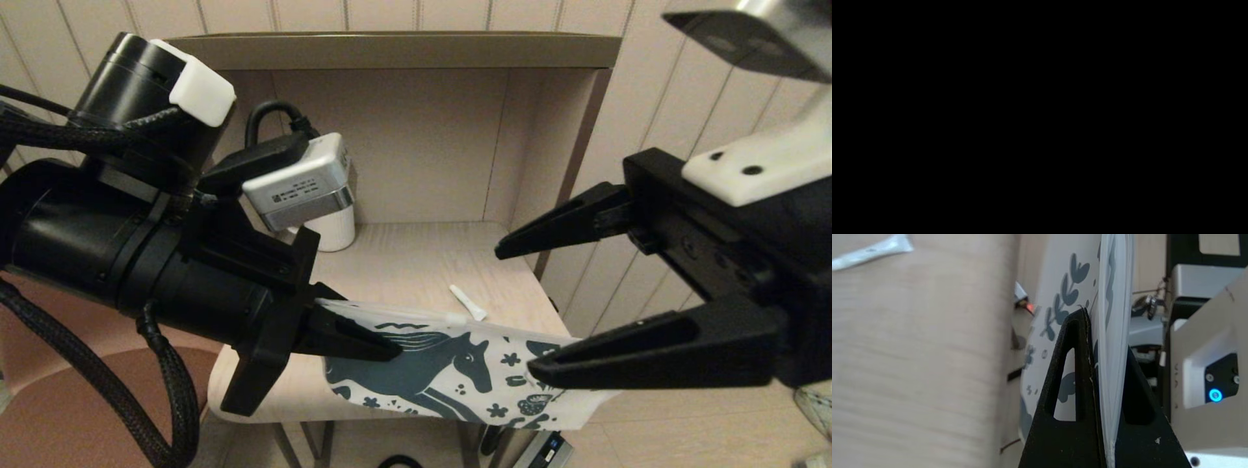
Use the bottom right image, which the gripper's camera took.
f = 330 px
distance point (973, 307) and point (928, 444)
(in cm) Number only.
12.1

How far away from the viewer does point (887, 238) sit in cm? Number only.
32.1

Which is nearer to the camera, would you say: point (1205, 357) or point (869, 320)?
point (869, 320)

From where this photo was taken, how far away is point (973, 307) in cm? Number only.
30.2

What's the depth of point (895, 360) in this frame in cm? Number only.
29.1

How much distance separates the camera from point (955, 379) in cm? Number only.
28.6

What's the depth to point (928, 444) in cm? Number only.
27.4

